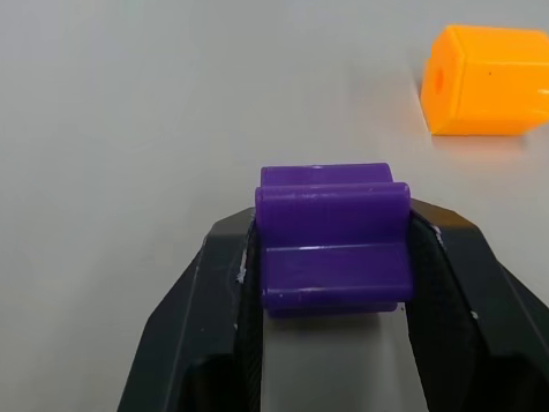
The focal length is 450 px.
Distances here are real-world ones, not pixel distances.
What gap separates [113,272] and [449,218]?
7.6 cm

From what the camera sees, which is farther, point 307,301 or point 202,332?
point 307,301

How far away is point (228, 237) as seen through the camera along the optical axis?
0.077 m

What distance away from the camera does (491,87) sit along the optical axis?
0.400 feet

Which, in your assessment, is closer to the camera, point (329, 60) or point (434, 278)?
point (434, 278)

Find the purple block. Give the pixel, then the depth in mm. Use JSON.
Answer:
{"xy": [330, 240], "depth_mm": 88}

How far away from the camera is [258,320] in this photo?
8.4 cm

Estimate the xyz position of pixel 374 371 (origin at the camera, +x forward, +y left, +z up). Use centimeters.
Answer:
(9.3, -2.0, -3.4)

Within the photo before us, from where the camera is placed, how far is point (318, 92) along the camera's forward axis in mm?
154

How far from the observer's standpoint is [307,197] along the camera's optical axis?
83 millimetres

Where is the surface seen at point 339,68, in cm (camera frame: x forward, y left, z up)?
(16.3, -2.4, 5.0)

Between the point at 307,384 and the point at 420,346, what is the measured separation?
0.025 metres

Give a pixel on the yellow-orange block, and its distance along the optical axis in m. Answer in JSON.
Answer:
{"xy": [488, 79], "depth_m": 0.121}

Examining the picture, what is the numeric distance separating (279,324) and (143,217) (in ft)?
0.151

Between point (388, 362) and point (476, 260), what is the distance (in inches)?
1.43

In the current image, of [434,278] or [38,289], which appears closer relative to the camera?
[434,278]

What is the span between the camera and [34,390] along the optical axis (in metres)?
0.091

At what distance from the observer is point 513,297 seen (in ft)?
0.207

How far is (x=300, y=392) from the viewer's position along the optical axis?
9.1cm
